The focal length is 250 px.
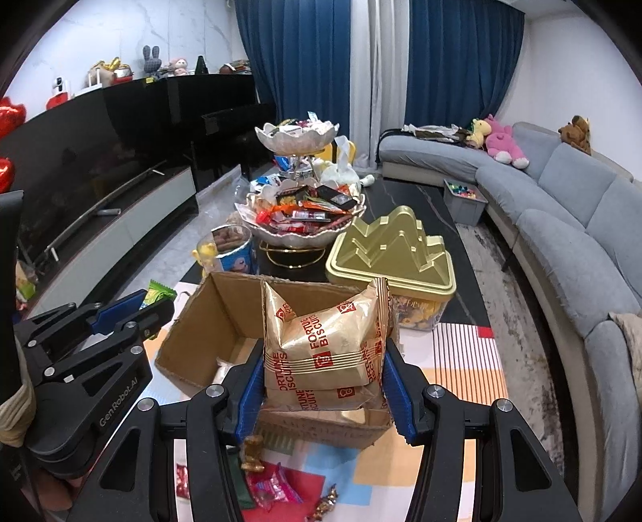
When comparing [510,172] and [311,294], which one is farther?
[510,172]

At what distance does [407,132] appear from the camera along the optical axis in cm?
177.5

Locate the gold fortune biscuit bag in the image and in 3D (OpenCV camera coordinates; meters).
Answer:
[325, 345], at (0.000, 0.026, 0.092)

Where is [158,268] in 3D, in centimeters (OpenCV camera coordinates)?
(-96.7, -4.8, 120.8)

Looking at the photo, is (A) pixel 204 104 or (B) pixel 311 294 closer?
(B) pixel 311 294

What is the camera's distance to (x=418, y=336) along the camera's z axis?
0.401 metres

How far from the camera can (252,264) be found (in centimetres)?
40.1

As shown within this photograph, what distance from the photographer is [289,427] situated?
8.07 inches

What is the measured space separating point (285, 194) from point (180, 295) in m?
0.347

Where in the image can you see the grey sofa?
(562, 189)

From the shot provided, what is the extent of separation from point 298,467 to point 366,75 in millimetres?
2684

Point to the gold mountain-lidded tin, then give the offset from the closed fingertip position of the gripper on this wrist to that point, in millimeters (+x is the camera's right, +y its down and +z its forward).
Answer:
[391, 257], offset (96, -64, 219)

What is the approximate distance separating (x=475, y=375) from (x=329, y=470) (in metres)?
0.273

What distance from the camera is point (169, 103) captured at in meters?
1.131

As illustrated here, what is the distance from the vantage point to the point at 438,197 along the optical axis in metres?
0.854

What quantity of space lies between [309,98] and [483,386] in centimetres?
262.4

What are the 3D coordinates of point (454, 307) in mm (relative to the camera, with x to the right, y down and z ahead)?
(260, 62, 447)

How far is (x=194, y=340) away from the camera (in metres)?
0.267

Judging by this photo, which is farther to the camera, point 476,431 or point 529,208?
point 529,208

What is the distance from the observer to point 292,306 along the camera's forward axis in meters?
0.306
